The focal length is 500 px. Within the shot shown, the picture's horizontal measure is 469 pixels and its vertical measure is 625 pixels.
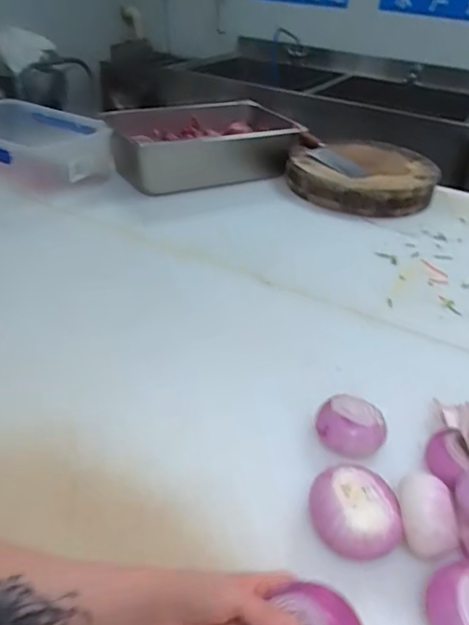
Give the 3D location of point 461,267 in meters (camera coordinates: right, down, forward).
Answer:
(0.488, -0.098, 1.080)

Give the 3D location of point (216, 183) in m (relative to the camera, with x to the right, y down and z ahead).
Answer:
(-0.050, -0.358, 1.364)

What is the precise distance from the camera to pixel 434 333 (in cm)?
89.0

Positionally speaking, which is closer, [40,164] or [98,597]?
[98,597]

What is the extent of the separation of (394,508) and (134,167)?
3.509 feet

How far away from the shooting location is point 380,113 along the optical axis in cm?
202.6

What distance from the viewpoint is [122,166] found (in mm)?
1318

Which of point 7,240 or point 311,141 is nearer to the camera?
point 7,240

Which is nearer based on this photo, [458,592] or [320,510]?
[458,592]

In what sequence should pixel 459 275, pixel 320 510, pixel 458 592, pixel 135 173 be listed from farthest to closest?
1. pixel 135 173
2. pixel 459 275
3. pixel 320 510
4. pixel 458 592

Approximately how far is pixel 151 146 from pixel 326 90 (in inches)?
64.39

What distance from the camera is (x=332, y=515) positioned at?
1.787ft

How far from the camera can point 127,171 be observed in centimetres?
132.3

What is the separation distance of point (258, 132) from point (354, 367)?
747 millimetres

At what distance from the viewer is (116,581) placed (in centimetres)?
38.8

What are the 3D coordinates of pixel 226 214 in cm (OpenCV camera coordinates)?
(-2.0, -23.5, 117.7)

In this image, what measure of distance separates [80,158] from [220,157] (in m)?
0.359

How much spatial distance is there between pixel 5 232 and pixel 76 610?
934mm

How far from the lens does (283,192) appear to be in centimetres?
133.9

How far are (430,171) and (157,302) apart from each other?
0.820m

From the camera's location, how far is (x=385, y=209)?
49.07 inches

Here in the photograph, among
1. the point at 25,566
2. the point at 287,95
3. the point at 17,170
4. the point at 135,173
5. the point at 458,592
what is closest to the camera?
the point at 25,566

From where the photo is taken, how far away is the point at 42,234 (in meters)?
1.109
